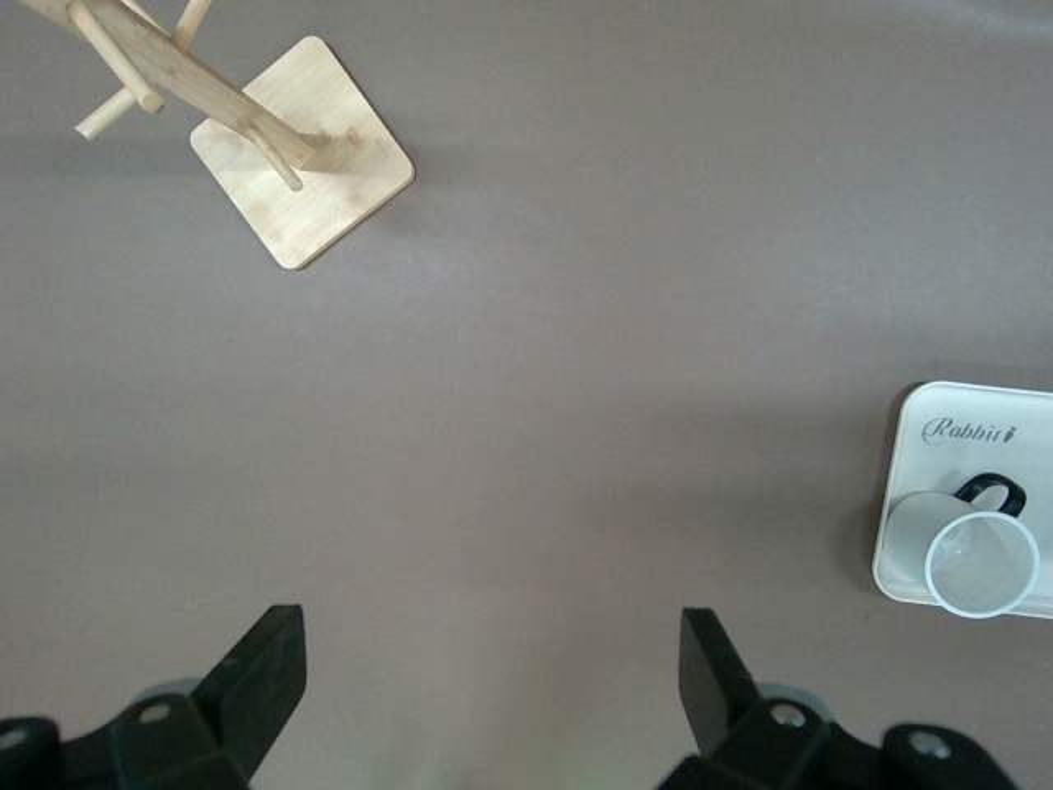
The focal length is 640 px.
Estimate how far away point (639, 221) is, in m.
0.609
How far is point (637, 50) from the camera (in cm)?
59.0
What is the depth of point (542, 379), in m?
0.630
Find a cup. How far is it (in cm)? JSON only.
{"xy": [974, 555], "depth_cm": 60.5}
